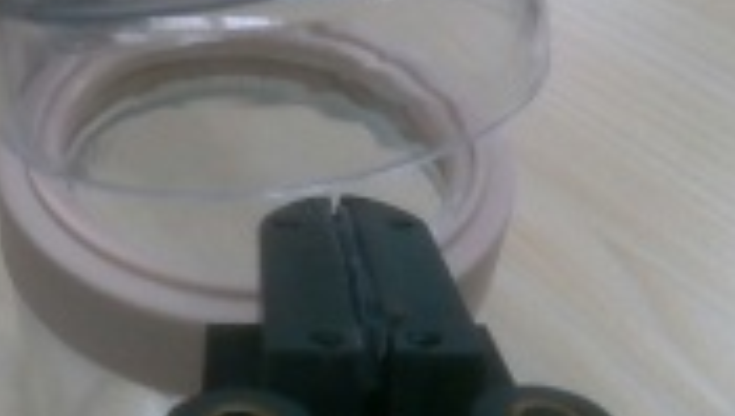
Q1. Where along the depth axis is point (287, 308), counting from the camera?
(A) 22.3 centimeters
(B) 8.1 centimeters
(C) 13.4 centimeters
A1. (B) 8.1 centimeters

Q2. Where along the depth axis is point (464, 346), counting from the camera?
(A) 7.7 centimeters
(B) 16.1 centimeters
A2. (A) 7.7 centimeters

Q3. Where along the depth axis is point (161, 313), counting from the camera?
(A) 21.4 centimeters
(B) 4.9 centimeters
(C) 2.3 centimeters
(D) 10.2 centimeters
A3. (D) 10.2 centimeters

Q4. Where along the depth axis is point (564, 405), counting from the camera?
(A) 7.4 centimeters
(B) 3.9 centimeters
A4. (A) 7.4 centimeters

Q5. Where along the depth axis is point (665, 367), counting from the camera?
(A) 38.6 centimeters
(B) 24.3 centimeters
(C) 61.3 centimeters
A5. (B) 24.3 centimeters

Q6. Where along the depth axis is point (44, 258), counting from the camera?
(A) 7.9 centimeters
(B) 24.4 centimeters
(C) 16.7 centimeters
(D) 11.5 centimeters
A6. (D) 11.5 centimeters

